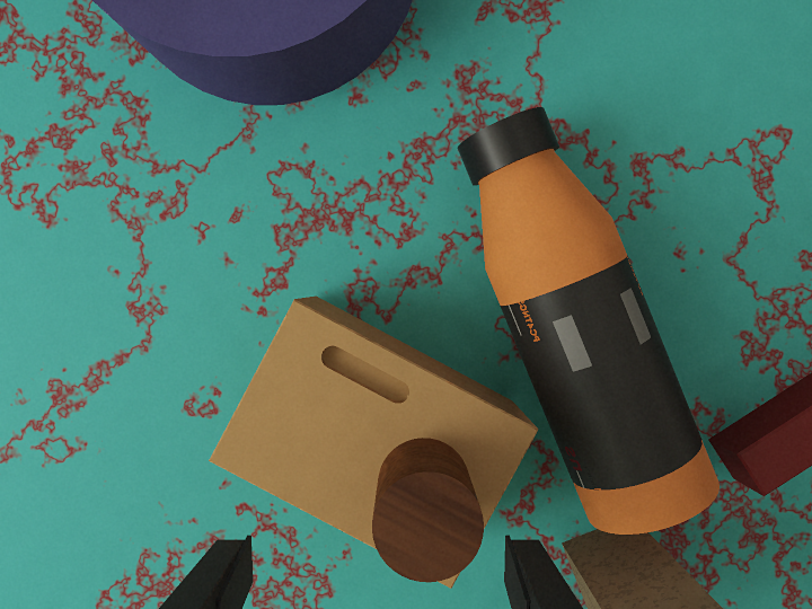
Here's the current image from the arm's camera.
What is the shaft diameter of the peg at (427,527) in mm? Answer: 27 mm
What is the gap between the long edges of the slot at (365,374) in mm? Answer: 7 mm
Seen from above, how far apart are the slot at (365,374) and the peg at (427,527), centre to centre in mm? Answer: 36 mm
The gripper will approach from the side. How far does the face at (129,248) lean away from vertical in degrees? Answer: 90 degrees
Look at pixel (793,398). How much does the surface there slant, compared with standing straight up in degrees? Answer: 0 degrees
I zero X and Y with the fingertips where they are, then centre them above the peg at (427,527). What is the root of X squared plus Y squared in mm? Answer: 12 mm
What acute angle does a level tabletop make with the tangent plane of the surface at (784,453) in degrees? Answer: 0 degrees
